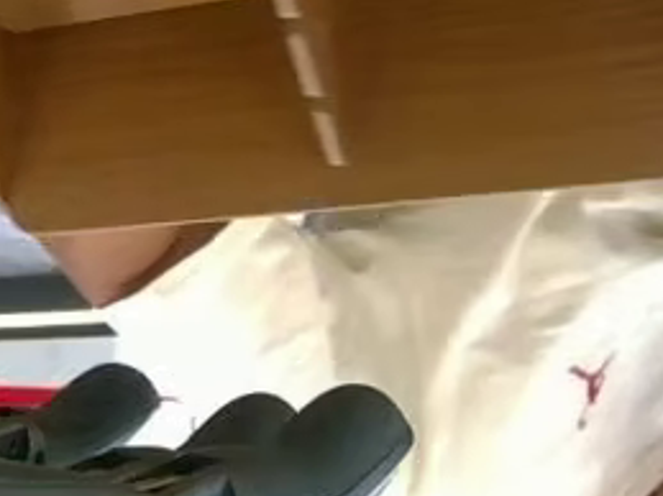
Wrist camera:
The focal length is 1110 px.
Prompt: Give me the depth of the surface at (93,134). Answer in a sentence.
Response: The camera is 0.305 m from the surface at (93,134).

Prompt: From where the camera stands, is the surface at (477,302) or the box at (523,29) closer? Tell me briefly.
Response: Should be the box at (523,29).

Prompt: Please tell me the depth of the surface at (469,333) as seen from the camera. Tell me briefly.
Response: Roughly 0.782 m.

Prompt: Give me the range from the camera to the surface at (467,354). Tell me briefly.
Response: Depth: 0.784 m.

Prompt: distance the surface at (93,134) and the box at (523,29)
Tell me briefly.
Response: Looks like 0.117 m.

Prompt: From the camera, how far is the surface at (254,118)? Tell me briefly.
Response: 0.298 m from the camera.

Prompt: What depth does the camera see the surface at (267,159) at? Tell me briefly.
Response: 0.295 m or so.

